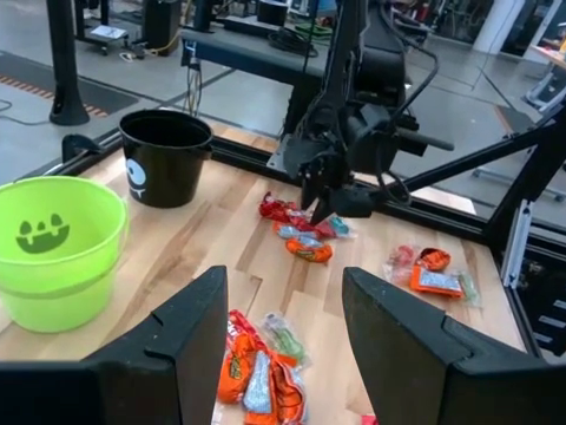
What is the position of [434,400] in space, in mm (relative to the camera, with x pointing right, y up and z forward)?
(25, -31, 65)

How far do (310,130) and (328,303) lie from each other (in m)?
0.31

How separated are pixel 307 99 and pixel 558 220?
280.2cm

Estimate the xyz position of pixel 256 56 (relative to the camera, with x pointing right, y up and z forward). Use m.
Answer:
(-0.072, 0.414, 1.012)

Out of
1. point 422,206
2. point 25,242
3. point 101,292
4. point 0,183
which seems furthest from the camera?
point 0,183

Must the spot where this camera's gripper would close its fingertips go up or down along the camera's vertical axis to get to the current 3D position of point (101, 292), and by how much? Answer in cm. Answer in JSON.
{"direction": "down", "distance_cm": 6.5}

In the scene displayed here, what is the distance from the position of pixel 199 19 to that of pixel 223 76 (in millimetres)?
3223

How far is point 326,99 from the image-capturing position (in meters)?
0.67

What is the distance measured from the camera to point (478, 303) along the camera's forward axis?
58.9 cm

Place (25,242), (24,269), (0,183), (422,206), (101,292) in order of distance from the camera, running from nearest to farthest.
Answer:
(24,269) < (101,292) < (25,242) < (422,206) < (0,183)

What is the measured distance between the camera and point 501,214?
0.71 m

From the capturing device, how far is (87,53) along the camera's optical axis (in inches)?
148.36

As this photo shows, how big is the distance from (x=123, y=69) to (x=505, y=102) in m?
4.31

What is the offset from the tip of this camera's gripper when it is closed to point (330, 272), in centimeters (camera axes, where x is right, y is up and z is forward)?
(6.8, -6.8, 46.3)

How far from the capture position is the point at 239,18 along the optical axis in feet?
3.88

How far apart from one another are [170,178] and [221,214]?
0.349 ft

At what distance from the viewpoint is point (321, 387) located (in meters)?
0.41

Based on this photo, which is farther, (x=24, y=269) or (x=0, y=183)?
(x=0, y=183)

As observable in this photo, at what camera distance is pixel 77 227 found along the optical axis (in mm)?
448

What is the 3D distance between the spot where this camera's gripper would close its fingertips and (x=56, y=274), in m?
0.29

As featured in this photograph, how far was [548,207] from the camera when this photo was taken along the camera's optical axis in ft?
10.33

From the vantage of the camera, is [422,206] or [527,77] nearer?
[422,206]

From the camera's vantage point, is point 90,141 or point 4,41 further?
point 4,41

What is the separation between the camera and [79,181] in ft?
1.38

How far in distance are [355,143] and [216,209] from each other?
0.27 meters

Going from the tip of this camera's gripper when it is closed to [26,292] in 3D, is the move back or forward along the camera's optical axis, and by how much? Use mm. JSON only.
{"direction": "forward", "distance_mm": 212}

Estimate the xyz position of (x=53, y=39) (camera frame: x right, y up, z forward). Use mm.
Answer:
(-1415, 1068, 2241)
